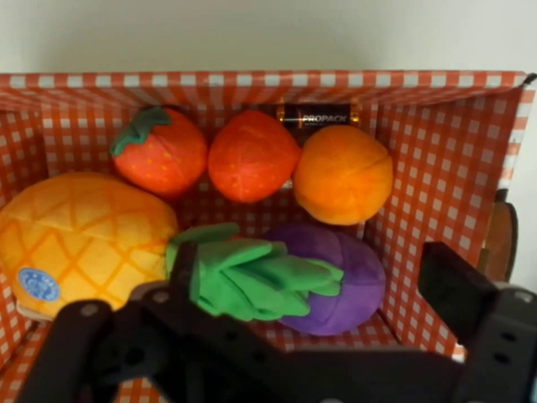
how far is the battery at (325, 115) from the purple plush at (361, 279) in real life
[m]
~0.097 m.
How wide does the orange plush at (343, 174) measure in m?
~0.054 m.
What's the distance from my viewpoint to the orange plush at (343, 174) in m?
~0.222 m.
Work out how far the battery at (325, 115) is from the camera's viewpoint. [m]
~0.240 m.
